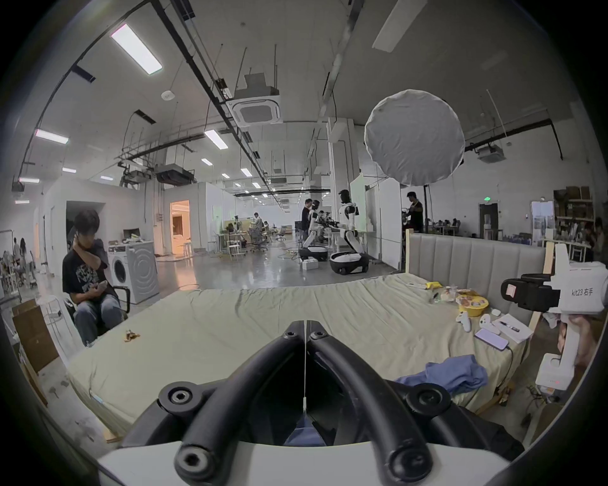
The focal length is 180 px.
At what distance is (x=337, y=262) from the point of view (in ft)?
10.530

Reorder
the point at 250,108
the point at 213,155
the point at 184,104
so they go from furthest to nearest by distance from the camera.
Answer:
the point at 213,155, the point at 184,104, the point at 250,108

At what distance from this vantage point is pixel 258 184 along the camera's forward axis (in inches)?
305.95

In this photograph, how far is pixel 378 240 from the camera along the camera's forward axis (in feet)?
12.748

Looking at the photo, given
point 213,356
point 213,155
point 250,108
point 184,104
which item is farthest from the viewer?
point 213,155

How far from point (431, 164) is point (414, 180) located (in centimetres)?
22.3

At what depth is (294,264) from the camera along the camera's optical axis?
4.435m

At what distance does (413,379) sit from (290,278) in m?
3.010

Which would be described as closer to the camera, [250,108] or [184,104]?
[250,108]

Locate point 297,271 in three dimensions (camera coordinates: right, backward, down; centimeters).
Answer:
(-15.1, -374.0, 58.9)

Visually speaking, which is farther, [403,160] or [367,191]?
[367,191]

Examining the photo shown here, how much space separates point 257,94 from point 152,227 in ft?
21.142

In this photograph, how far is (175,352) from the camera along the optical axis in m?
0.499

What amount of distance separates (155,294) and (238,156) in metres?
6.748

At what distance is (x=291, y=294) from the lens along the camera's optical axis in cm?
116.8

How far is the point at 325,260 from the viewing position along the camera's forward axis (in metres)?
4.377

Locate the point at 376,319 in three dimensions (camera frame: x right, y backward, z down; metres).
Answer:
(0.341, -0.769, 0.359)

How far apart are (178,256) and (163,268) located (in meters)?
1.467

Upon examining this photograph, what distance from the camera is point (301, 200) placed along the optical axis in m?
7.797

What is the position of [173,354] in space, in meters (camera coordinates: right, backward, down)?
(-0.503, -0.486, 0.425)

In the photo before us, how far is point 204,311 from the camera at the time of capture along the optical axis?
886mm

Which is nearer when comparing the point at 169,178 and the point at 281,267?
the point at 281,267

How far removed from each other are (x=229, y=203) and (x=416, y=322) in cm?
796.4
